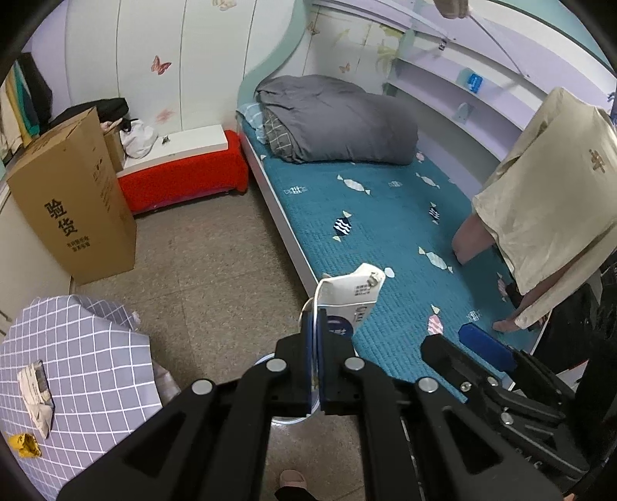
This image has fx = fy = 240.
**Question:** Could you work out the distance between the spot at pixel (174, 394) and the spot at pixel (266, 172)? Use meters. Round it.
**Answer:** 0.95 meters.

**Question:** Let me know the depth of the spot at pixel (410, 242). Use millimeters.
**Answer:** 891 millimeters.

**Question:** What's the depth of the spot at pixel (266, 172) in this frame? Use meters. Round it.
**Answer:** 1.03 meters.

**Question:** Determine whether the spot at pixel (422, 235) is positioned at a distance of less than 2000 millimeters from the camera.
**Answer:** Yes.

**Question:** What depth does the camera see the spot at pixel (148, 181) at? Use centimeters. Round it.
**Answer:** 103 centimeters.

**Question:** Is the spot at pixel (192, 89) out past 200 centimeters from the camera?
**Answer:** No.

